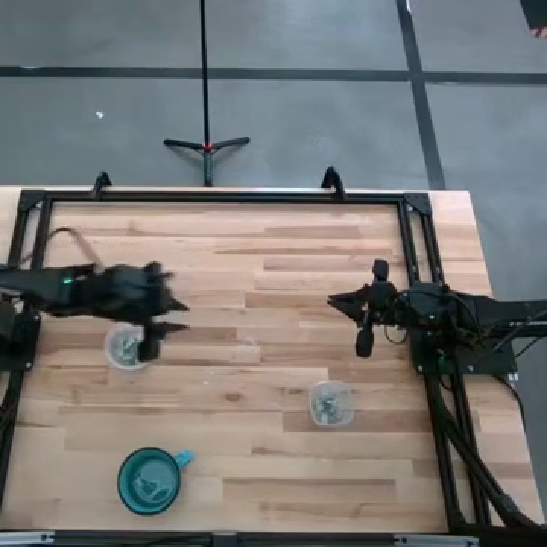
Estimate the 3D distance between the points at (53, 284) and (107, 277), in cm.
9.1
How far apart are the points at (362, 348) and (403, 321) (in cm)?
9.2
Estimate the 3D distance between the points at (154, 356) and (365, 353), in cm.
39.0
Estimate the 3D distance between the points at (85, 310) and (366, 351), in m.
0.508
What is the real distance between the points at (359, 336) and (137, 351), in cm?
40.3
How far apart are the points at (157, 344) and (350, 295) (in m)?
0.386
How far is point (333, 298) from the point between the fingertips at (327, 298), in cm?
1.2
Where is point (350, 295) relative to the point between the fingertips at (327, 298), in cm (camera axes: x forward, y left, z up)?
-2.4, -3.9, 0.7
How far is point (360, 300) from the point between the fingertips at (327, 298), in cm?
6.4
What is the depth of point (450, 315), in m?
0.840
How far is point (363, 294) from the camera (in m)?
0.931
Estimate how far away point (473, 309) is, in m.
0.851
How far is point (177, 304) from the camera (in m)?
0.931
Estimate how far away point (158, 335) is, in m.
0.866
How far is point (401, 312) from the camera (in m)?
0.885
